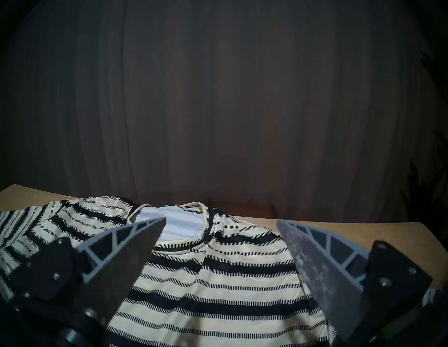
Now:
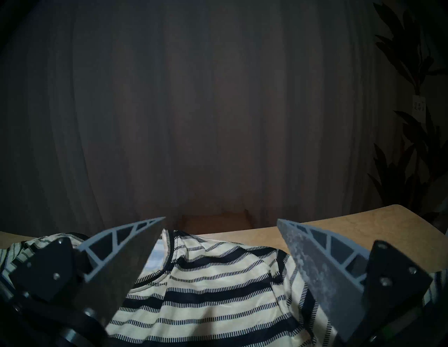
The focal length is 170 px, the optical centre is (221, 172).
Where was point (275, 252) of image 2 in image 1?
hidden
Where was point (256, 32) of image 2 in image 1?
[308, 30]
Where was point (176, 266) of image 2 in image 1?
[214, 238]
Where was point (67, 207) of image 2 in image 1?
[105, 176]
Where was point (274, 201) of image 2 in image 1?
[302, 200]
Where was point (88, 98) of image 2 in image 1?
[138, 77]
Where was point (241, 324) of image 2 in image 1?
[267, 296]
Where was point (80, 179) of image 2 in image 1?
[122, 151]
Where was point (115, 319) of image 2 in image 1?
[155, 276]
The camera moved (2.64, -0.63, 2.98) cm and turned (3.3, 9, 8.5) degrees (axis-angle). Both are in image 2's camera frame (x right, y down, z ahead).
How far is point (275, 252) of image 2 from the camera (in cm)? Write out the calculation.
Same point in image 1: hidden, so can't triangulate
Estimated depth ≈ 22.6 cm
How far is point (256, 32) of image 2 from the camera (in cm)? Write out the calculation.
Same point in image 1: (308, 30)
Lens distortion: too large to triangulate
Estimated depth ≈ 69.4 cm
